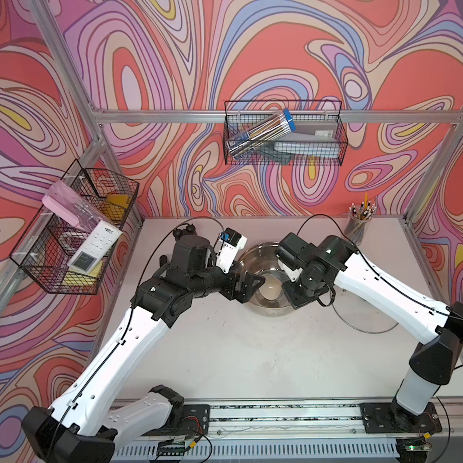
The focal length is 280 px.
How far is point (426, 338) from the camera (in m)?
0.448
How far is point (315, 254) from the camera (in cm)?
52.4
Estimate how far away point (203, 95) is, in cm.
88.8
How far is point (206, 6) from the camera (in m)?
0.723
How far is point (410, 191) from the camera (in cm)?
118.4
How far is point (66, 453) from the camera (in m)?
0.356
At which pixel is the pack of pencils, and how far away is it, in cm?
(271, 129), 79.8 cm
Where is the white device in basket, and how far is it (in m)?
(92, 252), 0.704 m
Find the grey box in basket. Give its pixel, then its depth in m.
(310, 138), 0.894 m
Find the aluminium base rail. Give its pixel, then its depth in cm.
(347, 431), 74.5 cm
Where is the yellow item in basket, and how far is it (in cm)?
(115, 205), 78.9 cm
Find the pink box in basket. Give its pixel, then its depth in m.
(70, 205), 0.720 m
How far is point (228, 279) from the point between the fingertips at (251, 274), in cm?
10.4
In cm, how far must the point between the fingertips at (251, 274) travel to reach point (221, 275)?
11.5
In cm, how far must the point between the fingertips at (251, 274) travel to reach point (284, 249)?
14.2
